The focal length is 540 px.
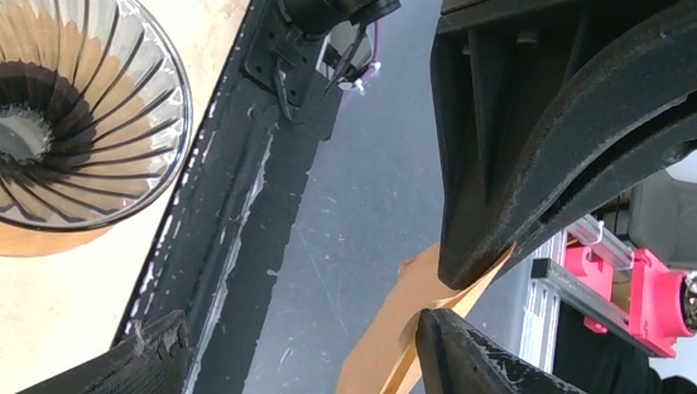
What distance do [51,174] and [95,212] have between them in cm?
4.9

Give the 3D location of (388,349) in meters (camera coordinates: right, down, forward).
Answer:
(0.014, 0.055, 0.192)

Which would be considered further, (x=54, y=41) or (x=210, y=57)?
(x=210, y=57)

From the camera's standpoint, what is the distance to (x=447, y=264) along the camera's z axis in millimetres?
170

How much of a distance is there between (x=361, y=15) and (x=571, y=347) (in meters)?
0.740

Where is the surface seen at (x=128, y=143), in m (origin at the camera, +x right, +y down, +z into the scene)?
(-0.102, -0.025, 0.251)

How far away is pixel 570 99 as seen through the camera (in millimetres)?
106

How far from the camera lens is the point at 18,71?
0.822ft

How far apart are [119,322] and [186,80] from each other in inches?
9.14

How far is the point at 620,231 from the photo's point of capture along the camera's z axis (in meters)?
2.074

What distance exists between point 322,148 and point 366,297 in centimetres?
15.7

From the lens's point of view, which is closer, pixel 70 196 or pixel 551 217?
pixel 551 217

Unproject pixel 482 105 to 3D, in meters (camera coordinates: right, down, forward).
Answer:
(0.036, -0.024, 0.147)

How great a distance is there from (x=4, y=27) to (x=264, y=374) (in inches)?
13.06

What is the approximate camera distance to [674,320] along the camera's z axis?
875mm

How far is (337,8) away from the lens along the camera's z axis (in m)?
0.483

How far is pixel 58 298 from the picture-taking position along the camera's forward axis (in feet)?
1.219

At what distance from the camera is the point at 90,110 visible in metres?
0.262

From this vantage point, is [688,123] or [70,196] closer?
[688,123]

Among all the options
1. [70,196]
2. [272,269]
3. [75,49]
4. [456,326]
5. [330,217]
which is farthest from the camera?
[330,217]

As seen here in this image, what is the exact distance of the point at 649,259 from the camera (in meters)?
0.924

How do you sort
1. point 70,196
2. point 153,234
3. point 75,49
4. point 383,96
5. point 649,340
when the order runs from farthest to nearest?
point 649,340, point 383,96, point 153,234, point 75,49, point 70,196

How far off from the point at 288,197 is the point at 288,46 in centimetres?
14.7
